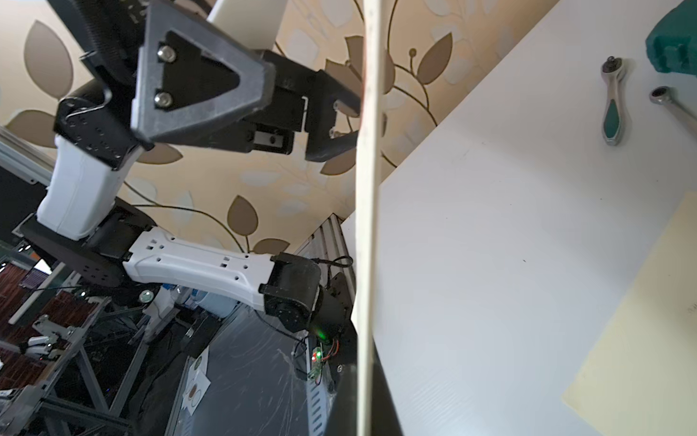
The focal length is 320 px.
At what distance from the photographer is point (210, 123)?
0.550 ft

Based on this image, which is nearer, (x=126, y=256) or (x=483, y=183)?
(x=126, y=256)

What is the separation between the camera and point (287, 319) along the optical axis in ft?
1.56

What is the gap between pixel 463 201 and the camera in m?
0.50

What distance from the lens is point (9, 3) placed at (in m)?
0.52

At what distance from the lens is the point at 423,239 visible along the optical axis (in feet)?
1.71

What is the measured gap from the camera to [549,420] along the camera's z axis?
275 mm

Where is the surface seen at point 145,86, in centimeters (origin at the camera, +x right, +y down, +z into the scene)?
(-10.8, -6.6, 17.3)

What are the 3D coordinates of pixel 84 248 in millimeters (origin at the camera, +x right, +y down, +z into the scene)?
(-316, 33, 398)

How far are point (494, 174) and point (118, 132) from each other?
0.47 metres

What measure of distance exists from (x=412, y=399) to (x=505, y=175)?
312mm

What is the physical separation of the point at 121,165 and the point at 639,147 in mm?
539

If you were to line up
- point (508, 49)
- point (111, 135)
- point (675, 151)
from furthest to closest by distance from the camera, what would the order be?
point (508, 49)
point (675, 151)
point (111, 135)

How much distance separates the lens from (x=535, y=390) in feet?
0.96

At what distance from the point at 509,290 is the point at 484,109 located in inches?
14.38

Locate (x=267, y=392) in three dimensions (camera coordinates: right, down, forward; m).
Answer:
(-0.143, 0.288, 0.588)

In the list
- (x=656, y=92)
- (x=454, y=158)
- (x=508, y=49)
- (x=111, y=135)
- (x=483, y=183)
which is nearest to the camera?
(x=111, y=135)

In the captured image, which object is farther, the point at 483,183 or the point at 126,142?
the point at 483,183

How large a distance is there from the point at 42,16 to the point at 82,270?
0.43 meters

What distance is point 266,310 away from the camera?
46.9cm

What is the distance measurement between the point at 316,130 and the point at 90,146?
0.683 feet

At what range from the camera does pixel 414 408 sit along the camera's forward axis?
37.4cm

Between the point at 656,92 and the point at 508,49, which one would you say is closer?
the point at 656,92
